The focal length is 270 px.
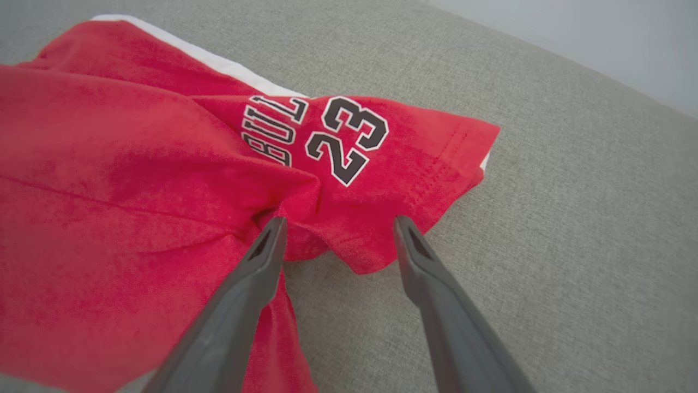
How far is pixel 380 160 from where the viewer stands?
12.3 centimetres

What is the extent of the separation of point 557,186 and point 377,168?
12.0 cm

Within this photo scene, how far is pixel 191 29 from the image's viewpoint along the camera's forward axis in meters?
0.20

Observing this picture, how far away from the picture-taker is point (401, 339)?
0.12 m

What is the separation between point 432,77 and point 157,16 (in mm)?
222

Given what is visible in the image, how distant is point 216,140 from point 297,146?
0.112 ft

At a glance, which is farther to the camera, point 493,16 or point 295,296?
point 493,16

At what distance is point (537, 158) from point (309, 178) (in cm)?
14.7

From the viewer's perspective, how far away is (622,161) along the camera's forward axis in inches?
6.87

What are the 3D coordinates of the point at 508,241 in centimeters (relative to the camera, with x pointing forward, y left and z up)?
(14.2, -8.6, -2.5)

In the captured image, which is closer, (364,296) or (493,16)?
(364,296)

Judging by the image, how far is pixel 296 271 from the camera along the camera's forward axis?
0.13 metres

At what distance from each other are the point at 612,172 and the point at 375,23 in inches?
8.06

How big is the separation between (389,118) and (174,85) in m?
0.12

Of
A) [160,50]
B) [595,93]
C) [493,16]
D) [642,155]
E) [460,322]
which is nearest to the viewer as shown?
[460,322]

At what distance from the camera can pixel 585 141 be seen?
0.18 meters

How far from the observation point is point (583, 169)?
0.549 feet

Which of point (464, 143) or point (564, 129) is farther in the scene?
point (564, 129)

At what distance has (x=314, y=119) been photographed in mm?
119

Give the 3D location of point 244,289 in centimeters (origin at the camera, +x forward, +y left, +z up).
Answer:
(7.0, 2.7, -2.5)

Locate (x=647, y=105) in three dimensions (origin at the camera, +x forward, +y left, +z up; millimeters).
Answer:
(210, -251, 75)

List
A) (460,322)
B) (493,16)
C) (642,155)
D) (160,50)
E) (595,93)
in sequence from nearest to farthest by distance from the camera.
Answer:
(460,322) → (160,50) → (642,155) → (595,93) → (493,16)

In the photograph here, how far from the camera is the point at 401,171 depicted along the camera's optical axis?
0.12 metres
